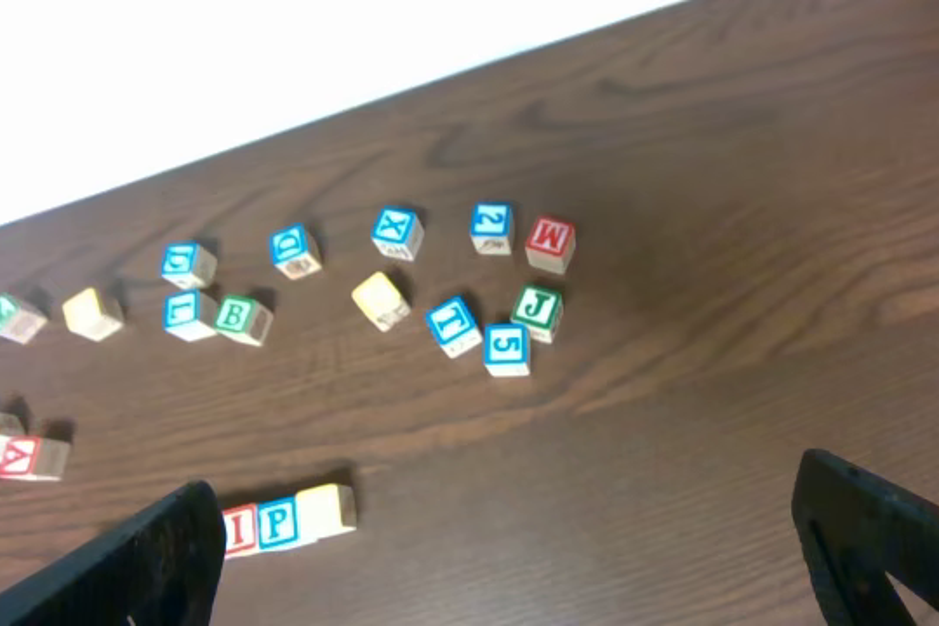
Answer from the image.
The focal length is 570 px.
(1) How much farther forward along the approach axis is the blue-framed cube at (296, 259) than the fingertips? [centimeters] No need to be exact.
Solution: I'd say 37 centimeters.
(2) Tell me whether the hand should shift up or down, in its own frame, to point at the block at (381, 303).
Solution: In the gripper's own frame, the vertical direction toward the block at (381, 303) is down.
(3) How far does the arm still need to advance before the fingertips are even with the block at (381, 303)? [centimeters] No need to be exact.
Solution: 32 centimeters.
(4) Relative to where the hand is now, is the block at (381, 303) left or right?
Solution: Going by the photo, left.
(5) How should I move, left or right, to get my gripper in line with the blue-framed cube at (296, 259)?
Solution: Left!
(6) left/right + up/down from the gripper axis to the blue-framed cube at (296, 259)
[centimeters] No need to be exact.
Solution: It's 16 centimeters to the left and 8 centimeters down in the gripper's frame.
